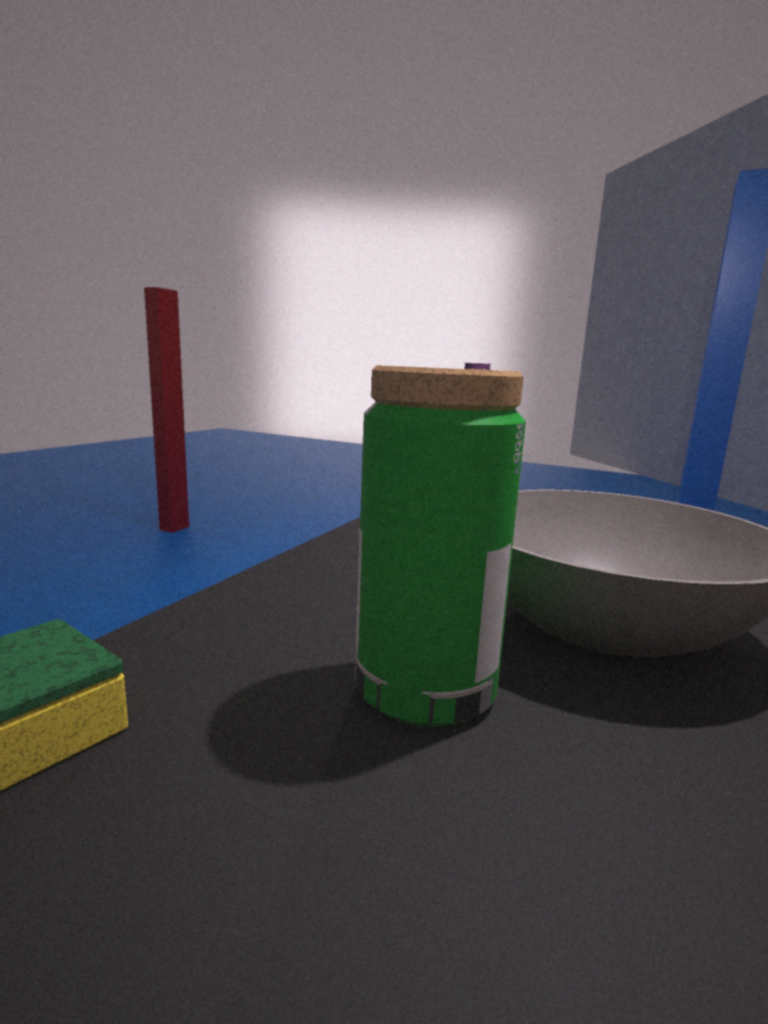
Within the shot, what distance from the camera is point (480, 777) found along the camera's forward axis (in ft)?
0.711

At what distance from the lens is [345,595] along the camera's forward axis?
381 mm

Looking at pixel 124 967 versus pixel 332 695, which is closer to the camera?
pixel 124 967

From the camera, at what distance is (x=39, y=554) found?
7.244ft

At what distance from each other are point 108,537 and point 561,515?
2433mm

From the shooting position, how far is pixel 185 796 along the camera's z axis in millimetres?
201

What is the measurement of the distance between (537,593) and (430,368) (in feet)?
0.455

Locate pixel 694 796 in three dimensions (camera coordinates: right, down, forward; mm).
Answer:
(118, 109, 212)

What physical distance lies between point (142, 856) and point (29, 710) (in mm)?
68

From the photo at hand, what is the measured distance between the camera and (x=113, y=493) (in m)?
3.218

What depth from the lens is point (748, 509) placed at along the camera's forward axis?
351.4 cm

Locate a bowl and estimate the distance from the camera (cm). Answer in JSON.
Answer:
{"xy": [642, 550], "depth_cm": 40.7}

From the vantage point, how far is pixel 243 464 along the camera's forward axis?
4274 millimetres

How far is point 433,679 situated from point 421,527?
66 mm

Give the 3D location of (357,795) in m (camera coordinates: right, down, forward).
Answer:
(-0.010, 0.105, 0.205)

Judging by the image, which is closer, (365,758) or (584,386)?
(365,758)

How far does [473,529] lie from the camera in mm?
218

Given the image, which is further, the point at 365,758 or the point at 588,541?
the point at 588,541
